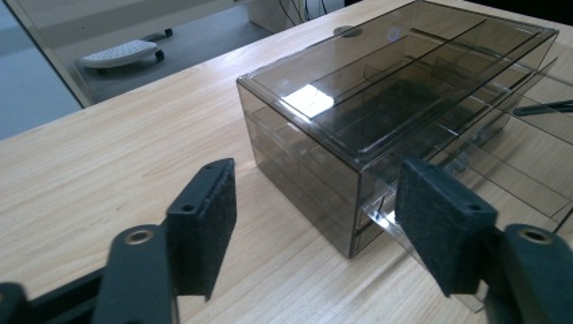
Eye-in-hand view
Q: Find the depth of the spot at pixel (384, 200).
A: About 16.9 cm
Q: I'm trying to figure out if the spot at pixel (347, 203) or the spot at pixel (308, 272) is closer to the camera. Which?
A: The spot at pixel (347, 203)
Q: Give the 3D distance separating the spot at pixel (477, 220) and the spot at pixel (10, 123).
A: About 146.9 cm
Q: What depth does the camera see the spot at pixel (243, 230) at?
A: About 25.1 cm
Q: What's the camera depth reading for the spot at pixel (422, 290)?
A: About 20.7 cm
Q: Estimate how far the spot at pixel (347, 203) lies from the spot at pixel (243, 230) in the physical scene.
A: About 10.9 cm
